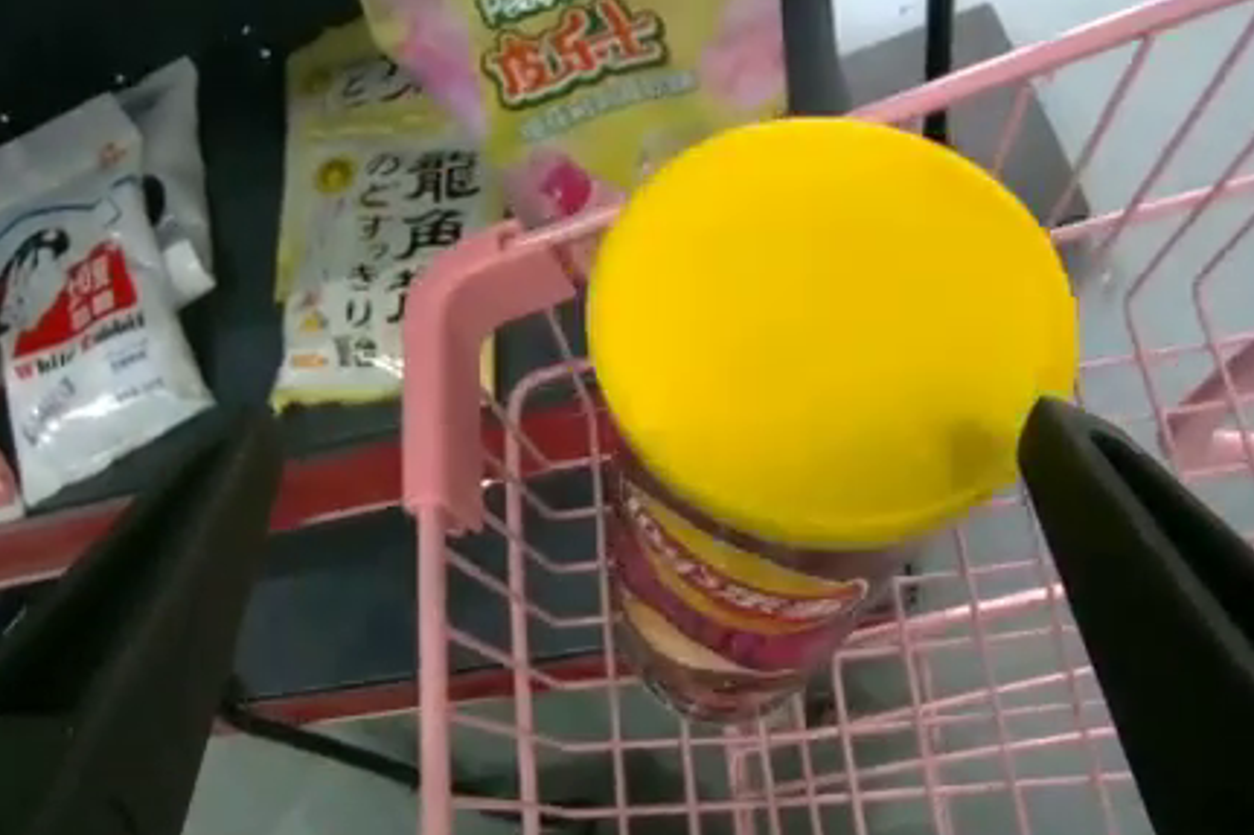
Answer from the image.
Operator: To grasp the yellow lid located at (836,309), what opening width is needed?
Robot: Looks like 6.1 cm.
